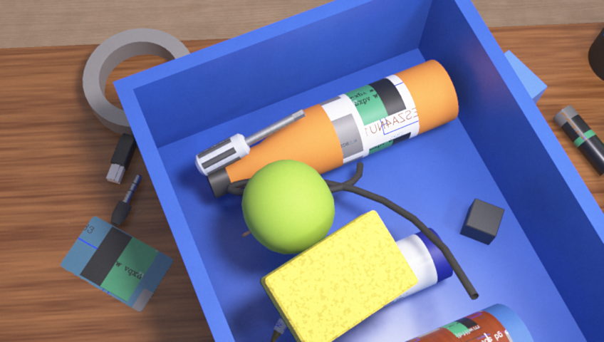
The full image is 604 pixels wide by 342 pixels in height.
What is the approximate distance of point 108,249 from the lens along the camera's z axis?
66.8cm

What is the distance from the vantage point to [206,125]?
70.4cm

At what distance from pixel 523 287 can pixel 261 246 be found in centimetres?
23.4

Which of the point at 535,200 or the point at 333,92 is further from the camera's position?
the point at 333,92

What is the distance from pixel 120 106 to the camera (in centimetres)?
72.3

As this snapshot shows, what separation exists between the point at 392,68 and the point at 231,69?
0.603 feet

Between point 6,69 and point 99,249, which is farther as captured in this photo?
point 6,69

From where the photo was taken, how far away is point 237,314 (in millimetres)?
646

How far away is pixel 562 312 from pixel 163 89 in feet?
1.281

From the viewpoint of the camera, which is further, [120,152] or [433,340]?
[120,152]

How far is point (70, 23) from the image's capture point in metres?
1.786

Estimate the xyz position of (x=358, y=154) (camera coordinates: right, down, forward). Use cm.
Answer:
(5.0, -1.4, 66.7)

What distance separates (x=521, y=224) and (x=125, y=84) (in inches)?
14.44

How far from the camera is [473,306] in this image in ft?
2.138

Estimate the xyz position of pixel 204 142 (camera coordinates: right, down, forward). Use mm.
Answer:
(-92, -26, 706)

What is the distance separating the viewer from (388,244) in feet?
1.812

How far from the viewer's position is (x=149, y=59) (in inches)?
29.24
